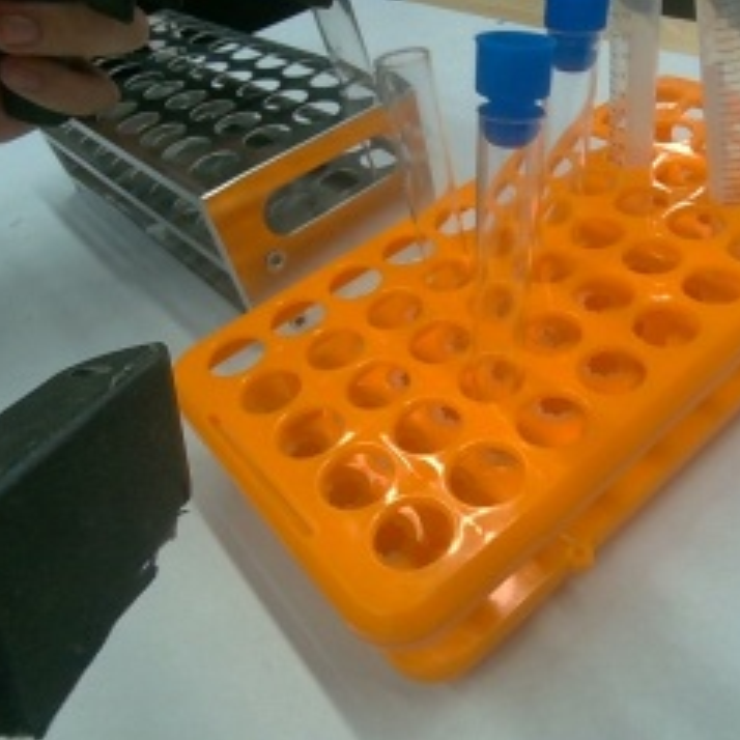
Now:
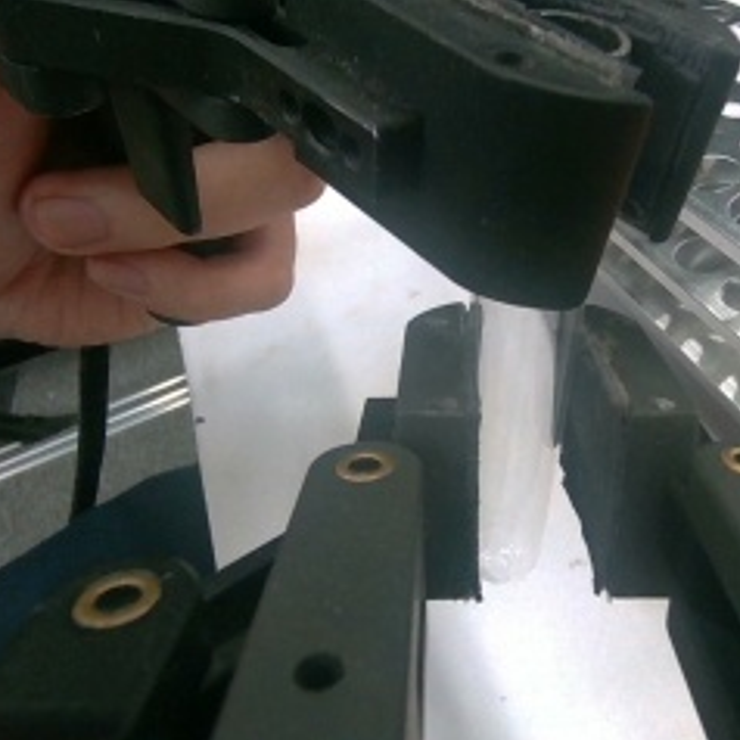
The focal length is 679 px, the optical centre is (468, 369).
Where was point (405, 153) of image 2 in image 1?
moved
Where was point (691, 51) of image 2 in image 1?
moved
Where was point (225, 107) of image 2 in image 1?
moved
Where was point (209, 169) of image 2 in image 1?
out of view
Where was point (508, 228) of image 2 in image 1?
moved
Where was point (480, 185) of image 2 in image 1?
moved
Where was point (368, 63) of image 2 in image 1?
moved
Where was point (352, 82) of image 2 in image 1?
out of view
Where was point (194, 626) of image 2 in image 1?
on the gripper
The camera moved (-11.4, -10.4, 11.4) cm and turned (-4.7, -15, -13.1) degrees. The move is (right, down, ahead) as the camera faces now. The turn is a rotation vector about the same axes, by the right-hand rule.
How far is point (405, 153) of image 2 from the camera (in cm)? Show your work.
Match in image 1: it moved, so can't triangulate
Estimated depth ≈ 6.7 cm
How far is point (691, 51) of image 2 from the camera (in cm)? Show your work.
Match in image 1: it moved, so can't triangulate
Estimated depth ≈ 6.4 cm
